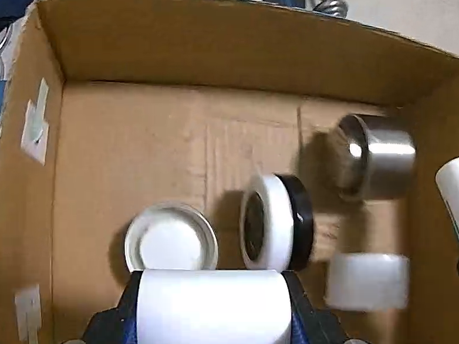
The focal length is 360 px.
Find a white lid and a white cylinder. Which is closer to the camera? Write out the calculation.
White lid: at (171, 245), depth ≈ 25.0 cm
White cylinder: at (213, 317), depth ≈ 9.8 cm
Comparison: 9.8 < 25.0
Closer to the camera: white cylinder
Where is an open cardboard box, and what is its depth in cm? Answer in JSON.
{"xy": [68, 151], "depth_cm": 27.0}
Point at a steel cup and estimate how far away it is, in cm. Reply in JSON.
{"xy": [378, 155], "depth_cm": 24.1}
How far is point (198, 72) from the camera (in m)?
0.279
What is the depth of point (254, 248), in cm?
25.2
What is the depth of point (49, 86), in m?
0.233
